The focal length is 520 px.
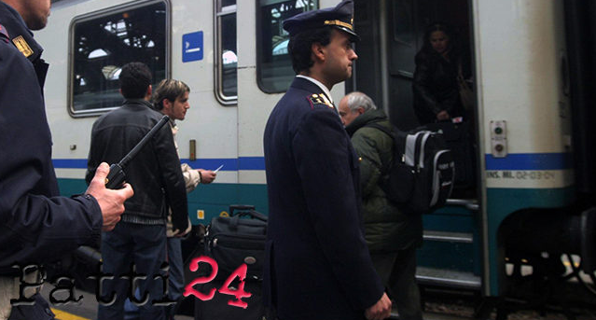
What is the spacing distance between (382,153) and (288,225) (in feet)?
4.11

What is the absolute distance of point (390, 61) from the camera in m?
4.44

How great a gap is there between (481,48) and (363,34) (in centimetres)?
146

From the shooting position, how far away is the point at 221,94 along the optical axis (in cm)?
396

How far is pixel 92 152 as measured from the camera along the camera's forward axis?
3013 mm

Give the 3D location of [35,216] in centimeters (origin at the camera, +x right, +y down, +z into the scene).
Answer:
(-55, 12, 108)

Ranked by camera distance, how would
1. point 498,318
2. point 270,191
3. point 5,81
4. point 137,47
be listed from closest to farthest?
point 5,81, point 270,191, point 498,318, point 137,47

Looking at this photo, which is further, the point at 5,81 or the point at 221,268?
the point at 221,268

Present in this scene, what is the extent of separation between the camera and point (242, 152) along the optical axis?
3.75 meters

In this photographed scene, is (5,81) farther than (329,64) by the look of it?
No

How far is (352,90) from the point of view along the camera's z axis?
365 centimetres

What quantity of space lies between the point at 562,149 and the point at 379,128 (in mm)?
1091

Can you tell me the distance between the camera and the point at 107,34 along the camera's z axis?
4737 mm

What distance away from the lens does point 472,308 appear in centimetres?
427

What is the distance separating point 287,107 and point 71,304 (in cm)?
382

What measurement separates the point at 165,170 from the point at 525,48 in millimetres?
2173

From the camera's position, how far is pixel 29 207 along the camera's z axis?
42.8 inches

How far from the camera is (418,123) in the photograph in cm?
474

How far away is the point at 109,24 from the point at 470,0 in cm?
319

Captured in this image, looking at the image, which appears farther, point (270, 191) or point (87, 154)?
point (87, 154)

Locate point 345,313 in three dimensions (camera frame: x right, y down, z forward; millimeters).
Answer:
(154, 499, 1684)

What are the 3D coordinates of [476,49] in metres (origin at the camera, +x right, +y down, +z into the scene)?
(1.07, -0.66, 3.13)

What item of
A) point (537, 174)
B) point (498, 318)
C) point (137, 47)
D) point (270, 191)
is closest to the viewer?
point (270, 191)
